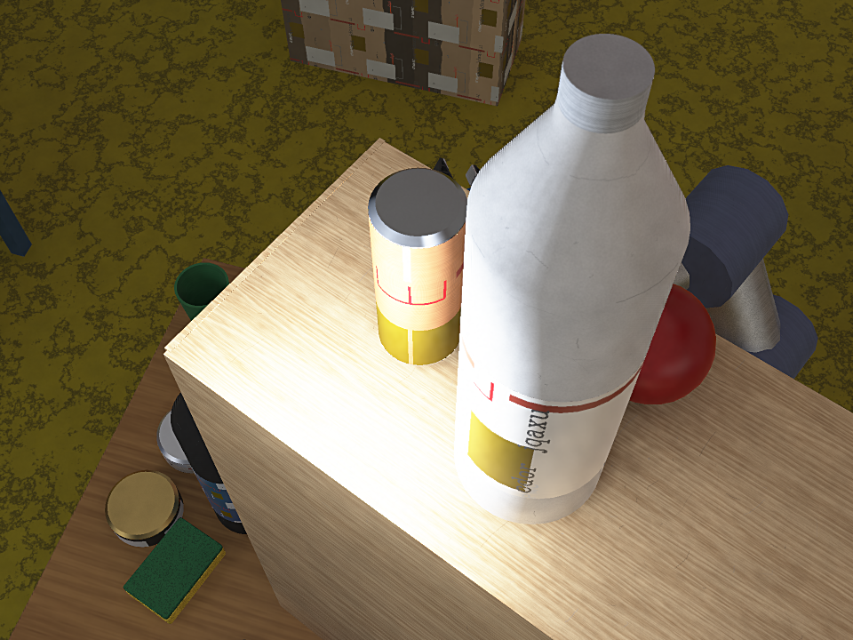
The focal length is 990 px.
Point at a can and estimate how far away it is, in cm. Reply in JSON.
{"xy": [143, 508], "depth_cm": 114.0}
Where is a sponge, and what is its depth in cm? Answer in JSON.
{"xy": [174, 570], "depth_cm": 111.1}
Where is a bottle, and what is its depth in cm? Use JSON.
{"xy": [563, 286], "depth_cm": 36.4}
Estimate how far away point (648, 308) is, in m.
0.385
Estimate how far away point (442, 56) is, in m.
2.654
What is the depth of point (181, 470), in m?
1.192
